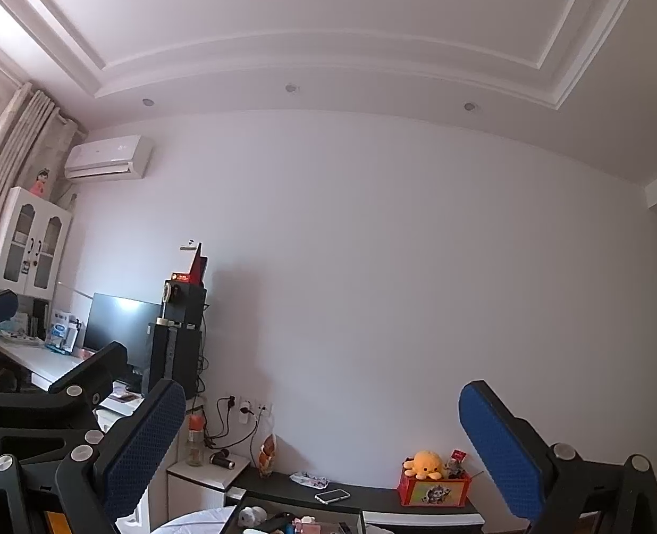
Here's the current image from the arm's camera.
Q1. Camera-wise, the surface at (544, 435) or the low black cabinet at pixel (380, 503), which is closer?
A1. the low black cabinet at pixel (380, 503)

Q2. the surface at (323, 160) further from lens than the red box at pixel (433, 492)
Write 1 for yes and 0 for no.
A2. 1

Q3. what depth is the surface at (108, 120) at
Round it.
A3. 208 centimeters

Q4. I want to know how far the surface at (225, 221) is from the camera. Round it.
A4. 182 centimeters

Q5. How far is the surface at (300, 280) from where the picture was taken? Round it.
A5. 171 centimeters

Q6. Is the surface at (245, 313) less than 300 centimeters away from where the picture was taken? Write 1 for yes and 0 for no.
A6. 1

